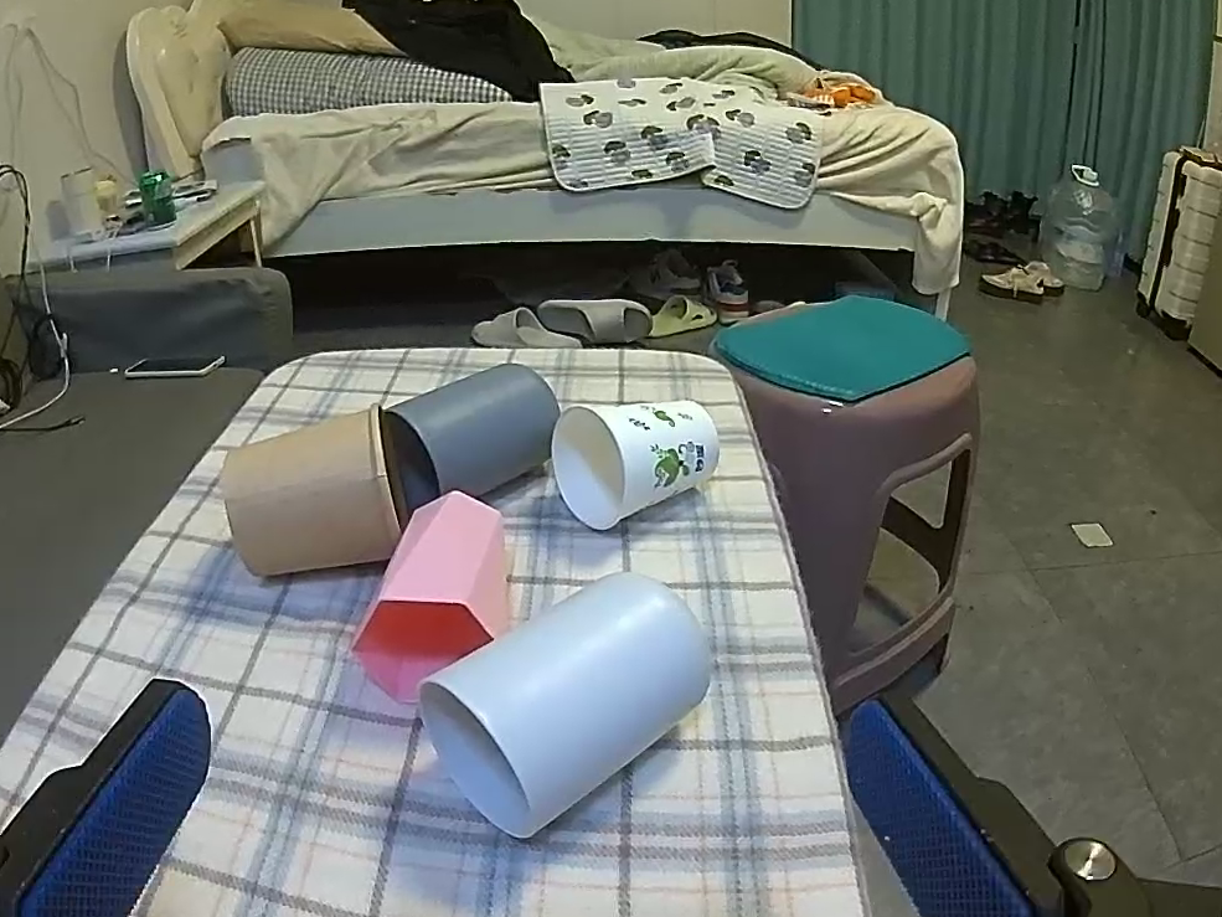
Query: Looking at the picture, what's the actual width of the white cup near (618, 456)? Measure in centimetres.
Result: 5.8 centimetres.
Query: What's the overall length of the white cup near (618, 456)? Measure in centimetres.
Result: 9.8 centimetres.
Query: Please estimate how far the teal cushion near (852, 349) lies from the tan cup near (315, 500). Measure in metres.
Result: 0.595 metres.
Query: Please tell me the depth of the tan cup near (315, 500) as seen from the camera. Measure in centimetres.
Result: 37.3 centimetres.
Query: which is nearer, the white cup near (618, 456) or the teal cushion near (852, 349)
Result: The white cup.
